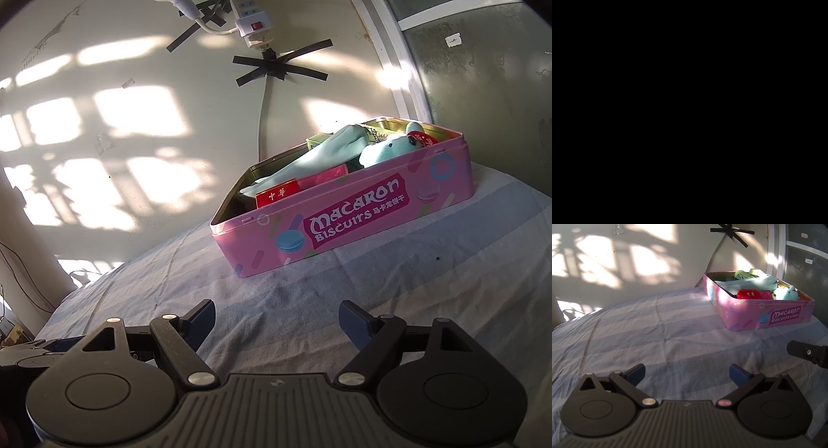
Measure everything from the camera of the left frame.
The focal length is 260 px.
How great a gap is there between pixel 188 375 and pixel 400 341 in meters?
0.069

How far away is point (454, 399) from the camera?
0.133 feet

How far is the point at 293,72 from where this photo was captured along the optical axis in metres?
0.472

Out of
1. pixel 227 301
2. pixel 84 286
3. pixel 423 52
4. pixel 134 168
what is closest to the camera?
pixel 227 301

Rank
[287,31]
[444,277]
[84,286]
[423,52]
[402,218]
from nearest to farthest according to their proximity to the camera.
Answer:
[444,277]
[402,218]
[423,52]
[287,31]
[84,286]

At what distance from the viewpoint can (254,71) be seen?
0.460m

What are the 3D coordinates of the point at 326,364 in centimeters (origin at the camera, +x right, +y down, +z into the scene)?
(3.2, 8.6, 16.3)

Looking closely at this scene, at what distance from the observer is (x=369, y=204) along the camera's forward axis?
0.239 metres

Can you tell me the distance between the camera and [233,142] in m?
0.532

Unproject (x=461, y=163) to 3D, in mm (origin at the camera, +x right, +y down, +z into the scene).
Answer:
(190, -82, 208)

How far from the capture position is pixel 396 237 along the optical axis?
23.5 centimetres

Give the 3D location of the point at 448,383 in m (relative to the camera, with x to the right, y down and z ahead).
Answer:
(0.043, 0.036, 0.047)

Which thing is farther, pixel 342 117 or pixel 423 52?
pixel 342 117

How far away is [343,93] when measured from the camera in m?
0.504

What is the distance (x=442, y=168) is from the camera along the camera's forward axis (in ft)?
0.699

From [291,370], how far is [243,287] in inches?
4.90

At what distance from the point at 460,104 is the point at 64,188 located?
3.088 feet

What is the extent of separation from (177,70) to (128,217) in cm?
38.3

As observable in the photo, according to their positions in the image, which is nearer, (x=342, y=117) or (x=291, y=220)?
(x=291, y=220)

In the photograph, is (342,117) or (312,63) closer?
(312,63)

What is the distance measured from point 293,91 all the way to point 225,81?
153 mm

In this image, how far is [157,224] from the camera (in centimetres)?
59.7

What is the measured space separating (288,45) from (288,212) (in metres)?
0.448
